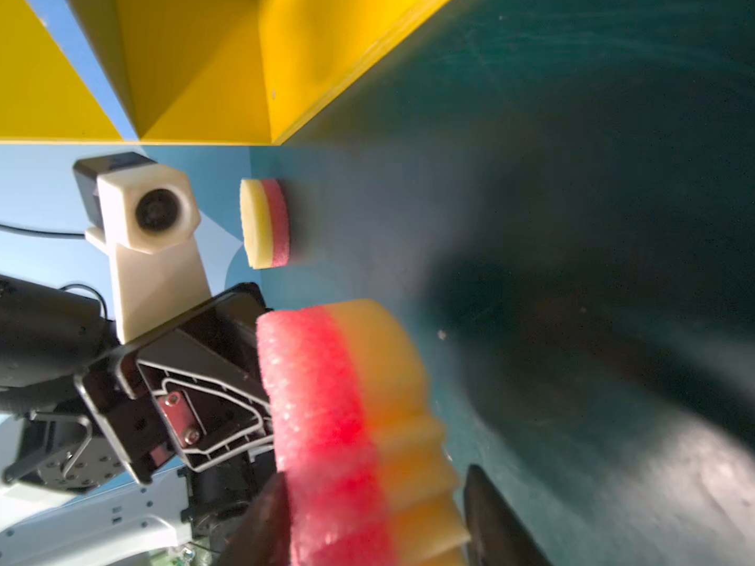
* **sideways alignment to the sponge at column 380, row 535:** right 0.3 centimeters
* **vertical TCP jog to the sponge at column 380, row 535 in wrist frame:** down 0.2 centimeters
